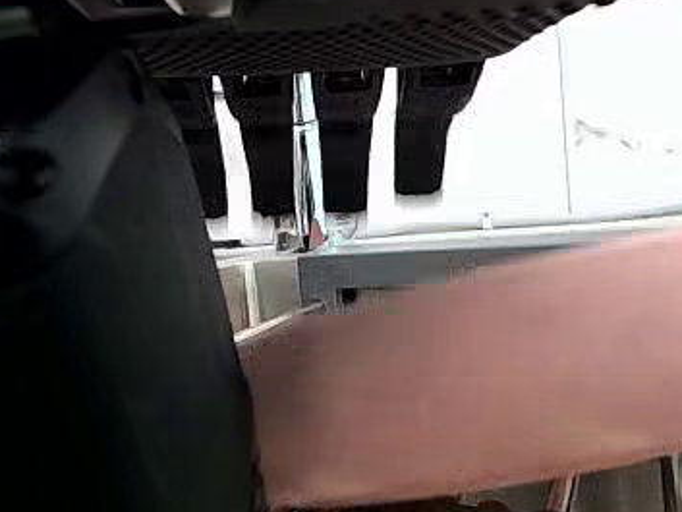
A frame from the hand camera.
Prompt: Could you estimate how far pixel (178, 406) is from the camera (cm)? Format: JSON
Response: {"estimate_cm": 6.1}

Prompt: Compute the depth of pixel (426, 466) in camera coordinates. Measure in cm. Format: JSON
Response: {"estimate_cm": 10.6}

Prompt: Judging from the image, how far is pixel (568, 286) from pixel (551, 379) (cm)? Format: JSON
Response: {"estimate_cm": 1.6}

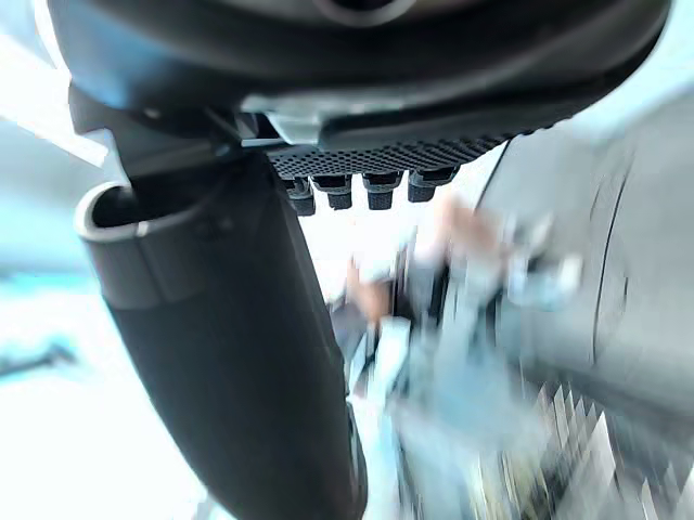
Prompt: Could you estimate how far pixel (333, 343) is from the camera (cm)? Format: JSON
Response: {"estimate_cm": 7.8}

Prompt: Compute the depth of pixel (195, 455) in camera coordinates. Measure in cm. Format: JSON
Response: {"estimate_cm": 6.5}

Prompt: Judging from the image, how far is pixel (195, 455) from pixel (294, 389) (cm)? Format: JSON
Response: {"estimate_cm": 2.3}

